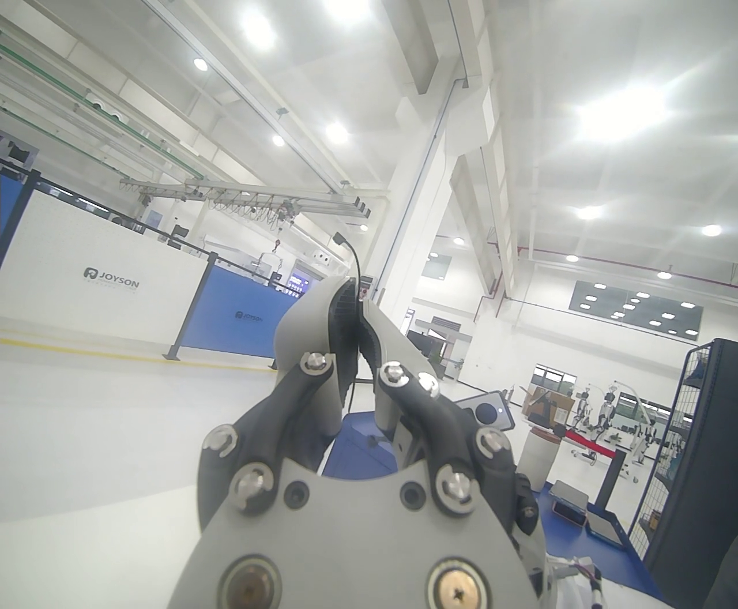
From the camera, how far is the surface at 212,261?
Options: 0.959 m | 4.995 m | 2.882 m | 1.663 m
2.882 m
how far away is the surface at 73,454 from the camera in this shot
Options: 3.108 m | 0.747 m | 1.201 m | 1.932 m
1.201 m
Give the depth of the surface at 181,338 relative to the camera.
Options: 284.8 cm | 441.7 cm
284.8 cm
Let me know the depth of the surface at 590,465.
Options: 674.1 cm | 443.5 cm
443.5 cm
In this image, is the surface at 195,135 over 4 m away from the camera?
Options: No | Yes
Yes
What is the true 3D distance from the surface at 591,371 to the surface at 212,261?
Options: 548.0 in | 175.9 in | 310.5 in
310.5 in
